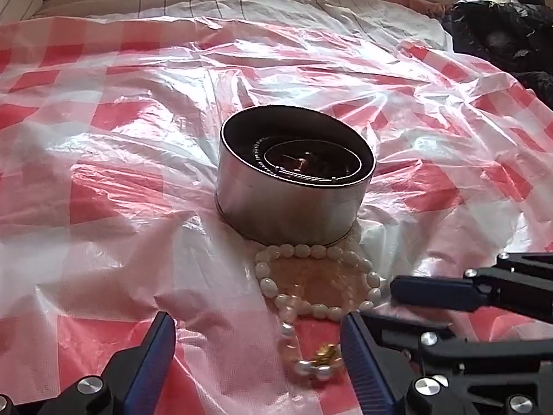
(1) What width must the gripper clear to close on the round silver metal tin (centimeters)? A rough figure will do. Number only.
Solution: 9
(2) Can you tell me whether the small gold clasp or the round silver metal tin is closer to the camera?
Solution: small gold clasp
(3) Estimate the true distance between the round silver metal tin near (x=295, y=182) and the small gold clasp near (x=327, y=354). Give it in centimeters. A rough figure will do. Number only.
Solution: 9
